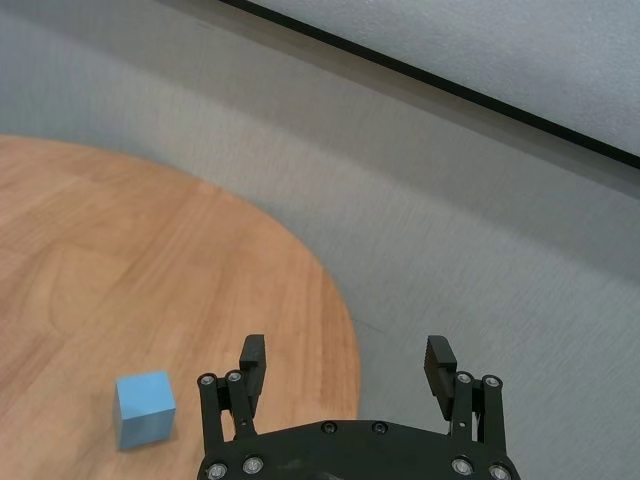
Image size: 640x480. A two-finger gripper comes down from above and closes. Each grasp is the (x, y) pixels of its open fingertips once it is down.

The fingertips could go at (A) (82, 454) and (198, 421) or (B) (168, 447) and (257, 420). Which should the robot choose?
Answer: A

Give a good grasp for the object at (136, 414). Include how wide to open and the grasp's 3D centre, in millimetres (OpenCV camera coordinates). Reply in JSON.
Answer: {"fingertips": [[93, 429], [183, 407]], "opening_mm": 53, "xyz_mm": [-114, 112, 249]}

